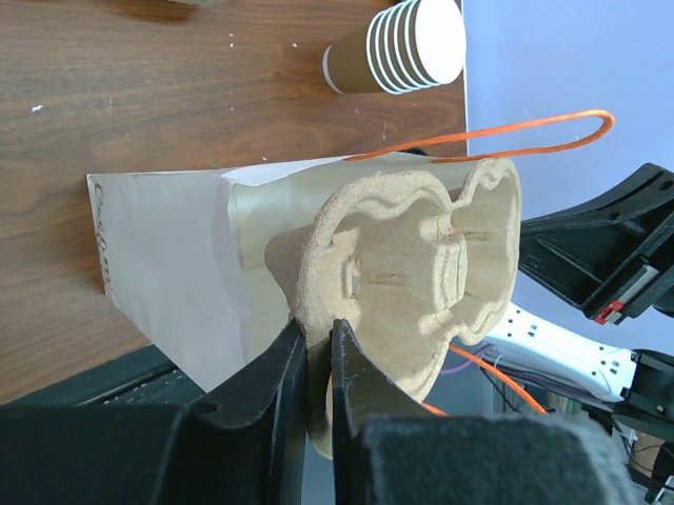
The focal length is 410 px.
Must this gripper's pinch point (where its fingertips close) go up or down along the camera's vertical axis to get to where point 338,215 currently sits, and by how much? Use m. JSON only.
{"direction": "up", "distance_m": 0.037}

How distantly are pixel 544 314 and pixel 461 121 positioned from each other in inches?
15.99

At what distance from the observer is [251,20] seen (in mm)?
440

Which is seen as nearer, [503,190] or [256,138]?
[503,190]

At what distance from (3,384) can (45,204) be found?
0.152 m

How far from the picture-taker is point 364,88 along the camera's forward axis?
48.4 centimetres

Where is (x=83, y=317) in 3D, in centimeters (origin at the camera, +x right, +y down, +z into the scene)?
(-23.5, 5.5, 36.7)

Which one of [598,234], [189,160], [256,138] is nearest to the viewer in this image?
[598,234]

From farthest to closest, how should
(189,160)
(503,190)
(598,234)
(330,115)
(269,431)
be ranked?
(330,115)
(189,160)
(598,234)
(503,190)
(269,431)

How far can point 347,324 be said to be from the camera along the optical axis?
0.432 ft

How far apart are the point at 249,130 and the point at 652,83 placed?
58.4 centimetres

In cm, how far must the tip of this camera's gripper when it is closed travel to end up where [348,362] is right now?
5.0

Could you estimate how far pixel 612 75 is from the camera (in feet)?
2.047

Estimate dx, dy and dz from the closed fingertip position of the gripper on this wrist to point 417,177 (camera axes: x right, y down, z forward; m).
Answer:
(0.036, -0.055, 0.009)

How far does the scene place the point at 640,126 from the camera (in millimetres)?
615

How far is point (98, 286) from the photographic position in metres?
0.372

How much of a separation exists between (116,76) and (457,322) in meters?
0.357

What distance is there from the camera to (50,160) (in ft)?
1.100

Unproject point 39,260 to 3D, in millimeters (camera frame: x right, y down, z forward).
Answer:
(-254, 4, 339)

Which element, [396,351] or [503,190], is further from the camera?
[503,190]

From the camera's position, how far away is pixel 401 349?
0.194 meters

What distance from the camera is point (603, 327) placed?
73.2cm

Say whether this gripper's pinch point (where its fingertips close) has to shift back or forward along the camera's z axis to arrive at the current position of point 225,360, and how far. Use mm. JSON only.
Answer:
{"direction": "forward", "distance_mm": 49}

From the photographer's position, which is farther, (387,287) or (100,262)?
(100,262)

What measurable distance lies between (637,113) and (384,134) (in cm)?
38.6

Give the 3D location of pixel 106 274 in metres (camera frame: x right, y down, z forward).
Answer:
(-0.204, 0.016, 0.350)
